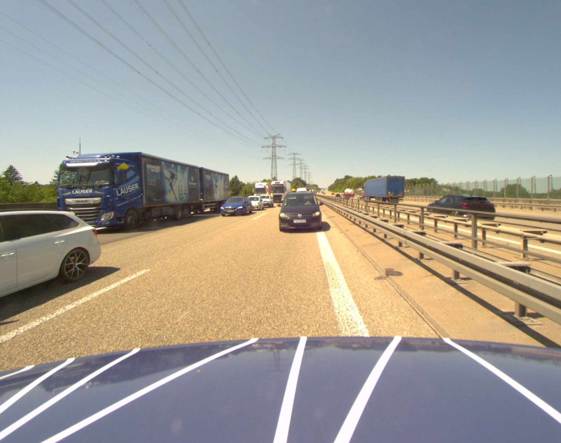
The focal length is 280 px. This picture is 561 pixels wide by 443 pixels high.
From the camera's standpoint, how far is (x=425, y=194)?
5455cm

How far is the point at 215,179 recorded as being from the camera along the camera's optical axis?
2626cm

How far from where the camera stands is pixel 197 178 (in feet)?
72.8

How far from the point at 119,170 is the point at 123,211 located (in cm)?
190

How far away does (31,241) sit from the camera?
16.6 ft

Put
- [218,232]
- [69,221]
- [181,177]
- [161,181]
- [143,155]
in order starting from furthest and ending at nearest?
[181,177], [161,181], [143,155], [218,232], [69,221]

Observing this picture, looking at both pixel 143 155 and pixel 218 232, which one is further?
pixel 143 155

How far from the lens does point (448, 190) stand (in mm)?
44486

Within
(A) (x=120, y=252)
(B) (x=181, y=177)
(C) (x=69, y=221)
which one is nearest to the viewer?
(C) (x=69, y=221)

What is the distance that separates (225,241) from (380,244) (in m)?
5.61

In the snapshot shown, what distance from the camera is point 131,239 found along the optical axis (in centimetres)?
1191

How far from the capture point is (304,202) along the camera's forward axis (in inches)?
487

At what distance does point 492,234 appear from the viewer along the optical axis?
6.14m

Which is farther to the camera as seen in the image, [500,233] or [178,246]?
[178,246]

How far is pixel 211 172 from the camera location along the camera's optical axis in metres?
25.2

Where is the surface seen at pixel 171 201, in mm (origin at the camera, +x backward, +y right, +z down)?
(-18046, -6723, -1322)

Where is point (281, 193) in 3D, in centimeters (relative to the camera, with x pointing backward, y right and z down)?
(-4849, 44, -498)

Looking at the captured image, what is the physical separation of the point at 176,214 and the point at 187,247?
389 inches

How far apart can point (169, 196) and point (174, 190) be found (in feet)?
2.88

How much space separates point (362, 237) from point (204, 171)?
56.8 feet

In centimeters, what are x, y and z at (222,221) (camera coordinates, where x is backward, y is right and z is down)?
(-1797, -356, -3)

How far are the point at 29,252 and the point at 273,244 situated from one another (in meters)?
5.95

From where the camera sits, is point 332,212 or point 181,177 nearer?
point 181,177
